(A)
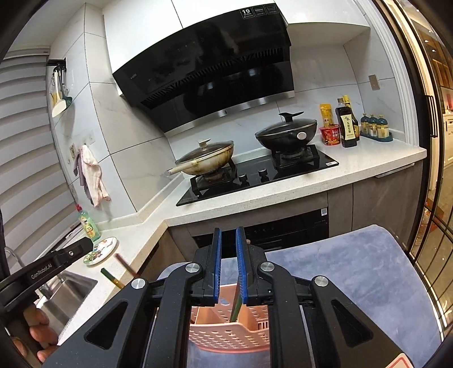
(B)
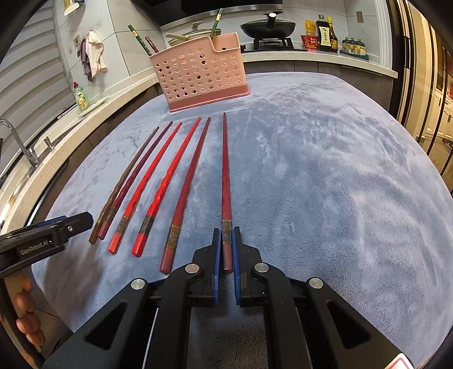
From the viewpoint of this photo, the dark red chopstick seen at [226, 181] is 0.162 m away.
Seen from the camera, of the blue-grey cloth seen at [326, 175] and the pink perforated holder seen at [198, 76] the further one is the pink perforated holder.
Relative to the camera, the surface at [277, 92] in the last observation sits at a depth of 0.305 m.
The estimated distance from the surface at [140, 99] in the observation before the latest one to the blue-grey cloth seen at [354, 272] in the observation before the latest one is 1.115 m.
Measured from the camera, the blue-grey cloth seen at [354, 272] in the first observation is 0.268 m away.
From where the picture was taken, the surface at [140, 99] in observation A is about 0.776 m away.
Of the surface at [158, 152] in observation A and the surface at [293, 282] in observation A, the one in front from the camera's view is the surface at [293, 282] in observation A.
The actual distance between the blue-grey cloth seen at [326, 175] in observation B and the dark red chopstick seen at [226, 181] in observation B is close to 0.092 m.
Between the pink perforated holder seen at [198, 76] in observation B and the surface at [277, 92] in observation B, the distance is 0.164 m.
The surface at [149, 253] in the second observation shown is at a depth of 0.128 m.
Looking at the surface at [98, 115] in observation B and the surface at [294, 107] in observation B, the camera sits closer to the surface at [294, 107] in observation B.
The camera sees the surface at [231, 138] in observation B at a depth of 0.215 m.
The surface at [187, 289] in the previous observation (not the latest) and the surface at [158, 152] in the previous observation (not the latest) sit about 1.101 m from each other.
